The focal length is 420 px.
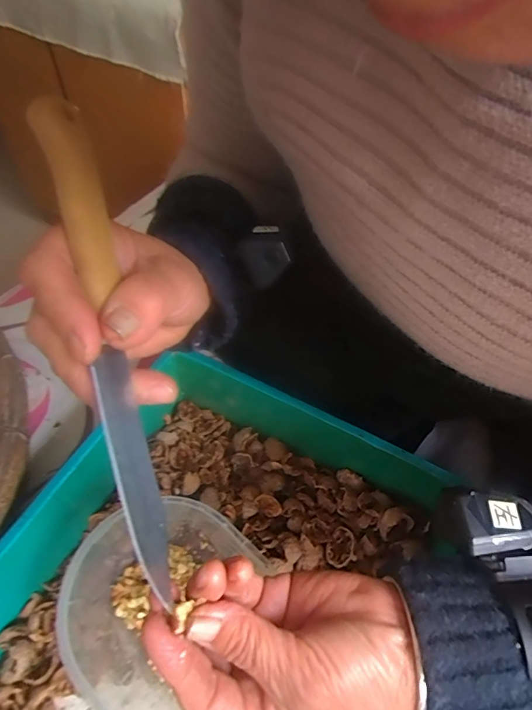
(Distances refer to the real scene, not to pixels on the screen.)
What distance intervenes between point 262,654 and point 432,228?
0.637 ft

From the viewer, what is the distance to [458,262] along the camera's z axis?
7.05 inches

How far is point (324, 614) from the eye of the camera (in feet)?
0.667

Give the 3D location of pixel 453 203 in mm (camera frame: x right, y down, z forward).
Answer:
(76, -62, 169)

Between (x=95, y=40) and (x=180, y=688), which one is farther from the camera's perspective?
(x=95, y=40)

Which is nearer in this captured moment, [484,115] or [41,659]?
[484,115]

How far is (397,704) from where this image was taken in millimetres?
173

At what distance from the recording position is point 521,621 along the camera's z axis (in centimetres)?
19.0

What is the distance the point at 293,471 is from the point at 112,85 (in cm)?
128.1

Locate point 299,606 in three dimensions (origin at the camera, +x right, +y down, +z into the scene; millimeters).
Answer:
(17, 126, 209)

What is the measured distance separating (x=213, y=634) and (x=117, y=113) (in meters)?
1.428

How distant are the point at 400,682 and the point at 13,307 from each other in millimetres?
570

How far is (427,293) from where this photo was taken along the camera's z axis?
206 mm

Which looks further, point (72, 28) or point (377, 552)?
point (72, 28)

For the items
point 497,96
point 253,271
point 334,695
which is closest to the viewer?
point 497,96

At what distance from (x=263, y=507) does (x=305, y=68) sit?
0.322 metres

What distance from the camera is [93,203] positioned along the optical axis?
0.561 ft

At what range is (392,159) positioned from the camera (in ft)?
0.613

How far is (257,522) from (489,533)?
0.203 m

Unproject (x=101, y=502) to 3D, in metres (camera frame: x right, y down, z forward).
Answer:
(-0.145, 0.129, 0.366)

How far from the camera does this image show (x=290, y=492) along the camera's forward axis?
388mm

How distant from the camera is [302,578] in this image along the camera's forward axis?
0.718 feet

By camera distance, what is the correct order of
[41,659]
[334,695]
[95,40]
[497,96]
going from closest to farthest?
[497,96] → [334,695] → [41,659] → [95,40]
